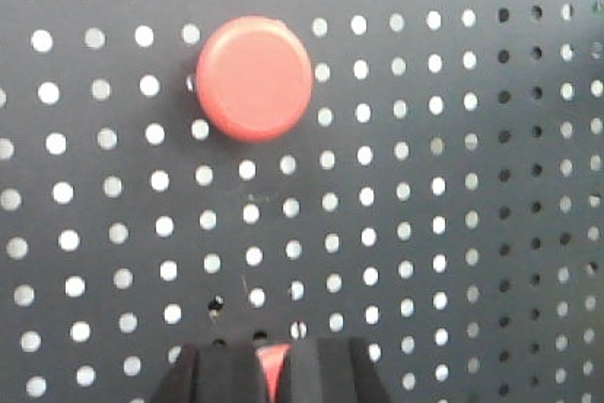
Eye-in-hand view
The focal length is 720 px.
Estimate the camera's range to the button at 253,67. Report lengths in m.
0.232 m.

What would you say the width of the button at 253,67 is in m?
0.038 m.

